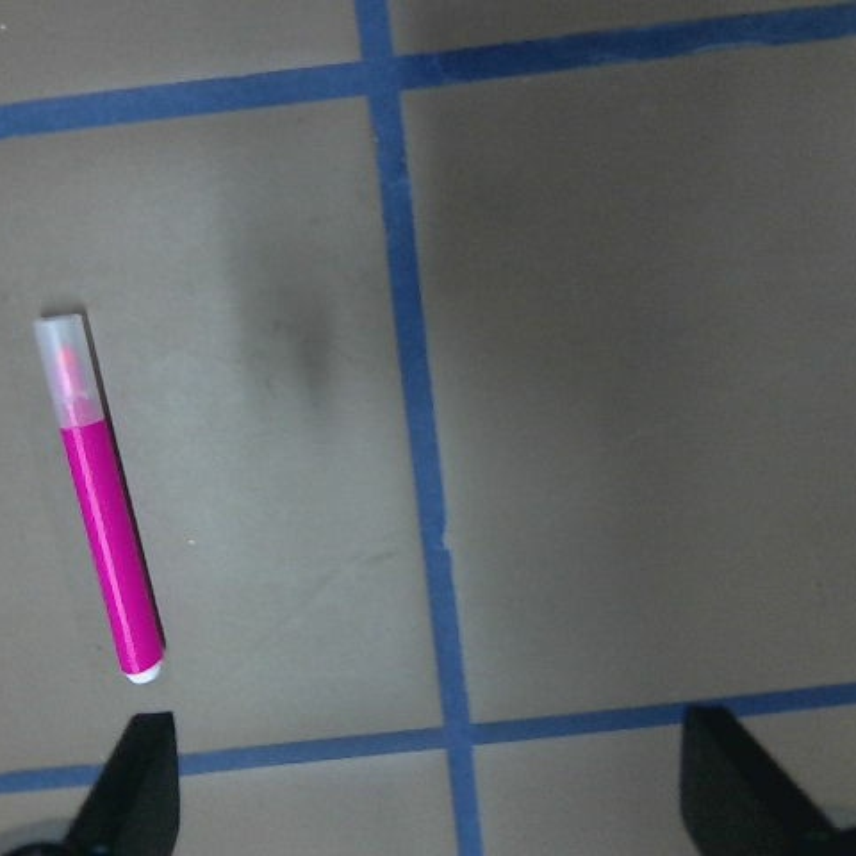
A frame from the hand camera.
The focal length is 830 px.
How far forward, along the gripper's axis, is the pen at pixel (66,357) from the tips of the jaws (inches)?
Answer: It's 4.6 in.
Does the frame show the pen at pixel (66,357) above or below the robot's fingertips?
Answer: The pen at pixel (66,357) appears above the robot's fingertips in the frame.
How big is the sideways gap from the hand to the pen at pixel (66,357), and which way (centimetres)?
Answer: Approximately 10.8 cm left.
